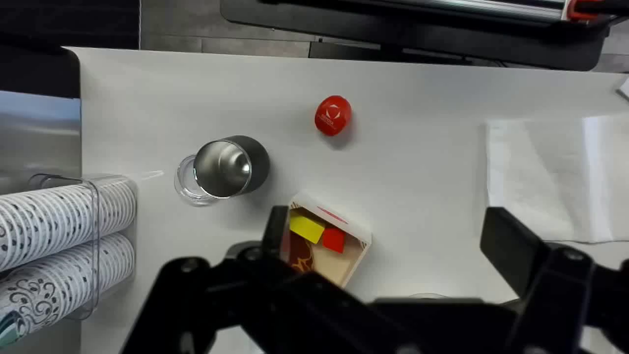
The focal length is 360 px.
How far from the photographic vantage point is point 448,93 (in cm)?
53.5

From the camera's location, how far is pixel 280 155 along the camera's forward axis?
58.0 centimetres

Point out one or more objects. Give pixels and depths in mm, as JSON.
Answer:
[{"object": "lid", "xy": [185, 186], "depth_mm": 608}]

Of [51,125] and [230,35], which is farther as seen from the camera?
[230,35]

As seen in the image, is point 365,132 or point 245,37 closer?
point 365,132

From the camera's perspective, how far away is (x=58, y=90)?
59.0cm

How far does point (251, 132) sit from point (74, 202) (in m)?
0.270

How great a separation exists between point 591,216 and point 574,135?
120 mm

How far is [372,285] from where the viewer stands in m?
0.586

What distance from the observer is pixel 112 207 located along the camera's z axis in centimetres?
57.0

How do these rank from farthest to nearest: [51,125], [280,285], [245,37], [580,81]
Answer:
[245,37]
[51,125]
[580,81]
[280,285]

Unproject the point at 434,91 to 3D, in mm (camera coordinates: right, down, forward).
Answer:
(175, -129, 537)

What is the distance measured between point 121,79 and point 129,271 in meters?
0.327

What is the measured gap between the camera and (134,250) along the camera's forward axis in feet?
2.088

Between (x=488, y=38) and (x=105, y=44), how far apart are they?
1654 mm

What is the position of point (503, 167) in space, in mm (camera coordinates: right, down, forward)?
(279, -16, 538)

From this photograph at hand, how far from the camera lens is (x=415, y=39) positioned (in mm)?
566

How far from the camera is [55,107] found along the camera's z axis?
58.9cm
